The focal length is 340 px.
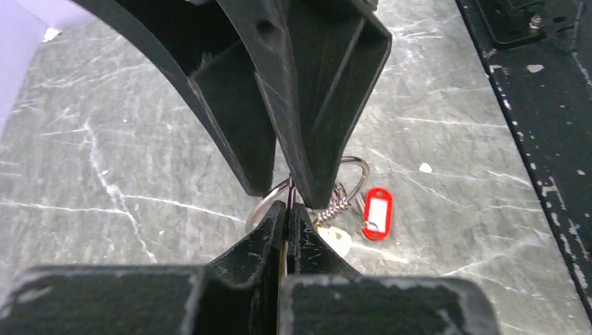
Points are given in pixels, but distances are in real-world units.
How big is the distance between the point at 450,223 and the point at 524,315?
76 millimetres

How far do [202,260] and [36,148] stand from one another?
1.226 ft

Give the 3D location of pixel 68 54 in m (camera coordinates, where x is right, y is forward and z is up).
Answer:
(-0.402, 0.600, 0.199)

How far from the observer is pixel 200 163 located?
0.380m

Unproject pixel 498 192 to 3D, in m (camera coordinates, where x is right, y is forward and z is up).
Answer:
(0.157, 0.256, -0.020)

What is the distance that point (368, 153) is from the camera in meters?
0.311

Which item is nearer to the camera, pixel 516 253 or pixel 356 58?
pixel 356 58

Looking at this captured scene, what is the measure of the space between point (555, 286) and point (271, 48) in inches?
9.69

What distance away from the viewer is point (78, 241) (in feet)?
1.307

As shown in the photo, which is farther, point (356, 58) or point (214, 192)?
point (214, 192)

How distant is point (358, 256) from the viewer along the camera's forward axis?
0.902 feet

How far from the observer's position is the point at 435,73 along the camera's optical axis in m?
0.320

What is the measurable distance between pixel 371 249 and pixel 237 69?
0.188m

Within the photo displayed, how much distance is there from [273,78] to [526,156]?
0.794 ft

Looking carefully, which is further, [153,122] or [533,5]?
[153,122]

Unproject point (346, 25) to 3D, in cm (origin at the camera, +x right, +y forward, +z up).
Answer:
(1.9, 12.7, 5.4)

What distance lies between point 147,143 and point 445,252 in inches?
14.16

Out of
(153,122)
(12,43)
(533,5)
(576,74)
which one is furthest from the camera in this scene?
(12,43)

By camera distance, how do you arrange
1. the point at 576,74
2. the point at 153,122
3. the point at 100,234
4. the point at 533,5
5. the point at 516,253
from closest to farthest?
the point at 516,253 → the point at 576,74 → the point at 533,5 → the point at 100,234 → the point at 153,122

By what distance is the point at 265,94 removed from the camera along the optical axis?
0.118 metres

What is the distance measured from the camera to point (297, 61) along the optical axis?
0.119m

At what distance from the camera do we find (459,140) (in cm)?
28.5

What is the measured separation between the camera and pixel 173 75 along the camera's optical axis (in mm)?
136
